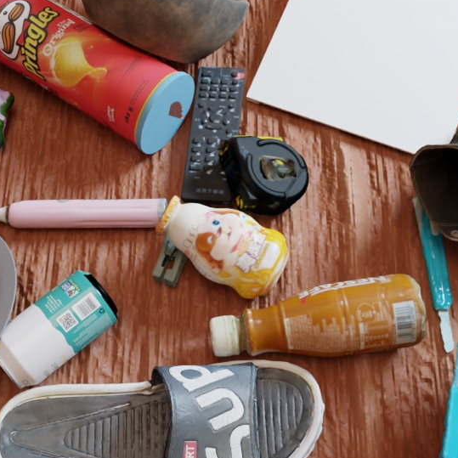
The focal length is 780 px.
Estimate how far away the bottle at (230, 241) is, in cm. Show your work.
Opposite edges: (162, 213), (281, 275)
Real size ~ 11.2 cm
Apparent size = sqrt((281 - 162)**2 + (275 - 213)**2) = 134 px
Depth = focal length * real size / apparent size = 780 * 11.2 / 134 = 65.2 cm
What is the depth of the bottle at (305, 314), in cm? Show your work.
Opposite edges: (210, 337), (425, 305)
Real size ~ 17.5 cm
Apparent size = sqrt((425 - 210)**2 + (337 - 305)**2) = 217 px
Depth = focal length * real size / apparent size = 780 * 17.5 / 217 = 62.9 cm
